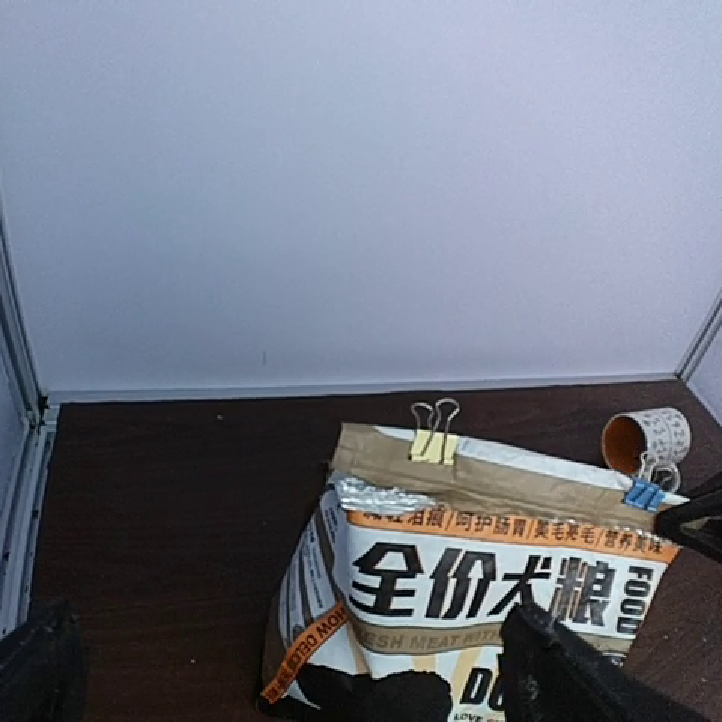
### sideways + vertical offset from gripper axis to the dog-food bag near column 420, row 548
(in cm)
It's 6.6 cm right and 9.6 cm down in the gripper's frame.

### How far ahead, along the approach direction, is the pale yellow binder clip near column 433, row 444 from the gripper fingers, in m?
Roughly 0.150 m.

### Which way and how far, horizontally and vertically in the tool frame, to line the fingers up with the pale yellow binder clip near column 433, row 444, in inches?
Move 2.8 in right and 1.9 in down.

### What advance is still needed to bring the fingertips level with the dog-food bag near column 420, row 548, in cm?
12.6 cm forward.

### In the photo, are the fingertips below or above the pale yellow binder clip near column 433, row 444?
The fingertips appear below the pale yellow binder clip near column 433, row 444 in the photo.

